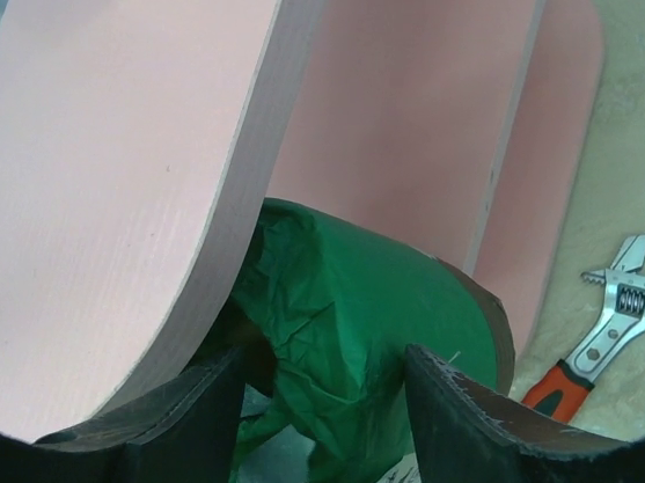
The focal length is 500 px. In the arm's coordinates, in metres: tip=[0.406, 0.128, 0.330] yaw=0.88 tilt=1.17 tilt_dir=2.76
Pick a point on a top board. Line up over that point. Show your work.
Top board: pixel (107, 172)
Going straight down, the gripper lands at: (320, 347)
Gap right in the image ≈ -0.042 m
Gap up in the image ≈ 0.049 m
Image right, in the arm's axes = (cos(yaw), sin(yaw)) = (cos(0.88), sin(0.88)) = (0.637, 0.771)
Image up, in the arm's axes = (-sin(yaw), cos(yaw)) = (-0.771, 0.637)
Move = gap right * image right + gap up * image up = -0.042 * (0.637, 0.771) + 0.049 * (-0.771, 0.637) = (-0.065, -0.001) m
Goal = tip + move = (0.406, 0.128) + (-0.065, -0.001) = (0.341, 0.127) m
Length of the move = sqrt((-0.065)^2 + (-0.001)^2) = 0.065 m
Lined up to begin with (within 0.02 m)? 0.065 >= 0.02, so no
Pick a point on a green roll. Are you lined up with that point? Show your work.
Green roll: pixel (350, 299)
Going straight down, the gripper lands at: (320, 347)
Gap right in the image ≈ 0.019 m
Gap up in the image ≈ 0.010 m
Image right, in the arm's axes = (cos(yaw), sin(yaw)) = (cos(0.88), sin(0.88)) = (0.637, 0.771)
Image up, in the arm's axes = (-sin(yaw), cos(yaw)) = (-0.771, 0.637)
Move = gap right * image right + gap up * image up = 0.019 * (0.637, 0.771) + 0.010 * (-0.771, 0.637) = (0.004, 0.021) m
Goal = tip + move = (0.406, 0.128) + (0.004, 0.021) = (0.410, 0.149) m
Length of the move = sqrt(0.004^2 + 0.021^2) = 0.021 m
Lined up (within 0.02 m)? 0.021 >= 0.02, so no
